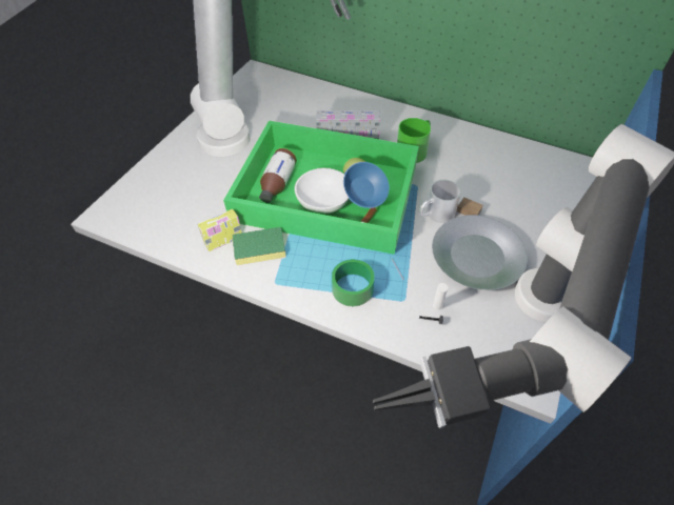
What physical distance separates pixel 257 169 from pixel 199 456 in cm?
89.6

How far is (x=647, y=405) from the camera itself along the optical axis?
1.588m

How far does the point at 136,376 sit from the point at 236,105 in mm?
990

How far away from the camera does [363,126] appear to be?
130.7cm

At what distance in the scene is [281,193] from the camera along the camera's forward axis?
4.109ft

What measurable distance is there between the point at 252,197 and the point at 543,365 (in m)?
0.845

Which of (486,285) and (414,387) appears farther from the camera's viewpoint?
(486,285)

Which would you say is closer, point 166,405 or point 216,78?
point 216,78

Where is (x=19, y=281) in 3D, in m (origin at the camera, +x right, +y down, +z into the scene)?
(-1.189, 0.109, 1.955)

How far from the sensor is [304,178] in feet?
4.036

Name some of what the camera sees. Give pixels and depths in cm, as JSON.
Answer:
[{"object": "bowl", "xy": [321, 190], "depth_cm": 124.9}, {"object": "plate", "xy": [479, 253], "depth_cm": 112.4}]

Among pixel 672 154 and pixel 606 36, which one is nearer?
pixel 672 154

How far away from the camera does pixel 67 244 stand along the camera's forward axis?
206.2 centimetres

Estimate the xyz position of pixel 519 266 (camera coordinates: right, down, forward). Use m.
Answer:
(0.408, 0.032, 1.081)

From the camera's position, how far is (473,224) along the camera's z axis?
116.5 cm

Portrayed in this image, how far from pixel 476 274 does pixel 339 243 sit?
1.047 feet

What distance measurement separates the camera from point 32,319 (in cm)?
185.1

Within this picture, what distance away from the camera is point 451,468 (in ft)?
4.887
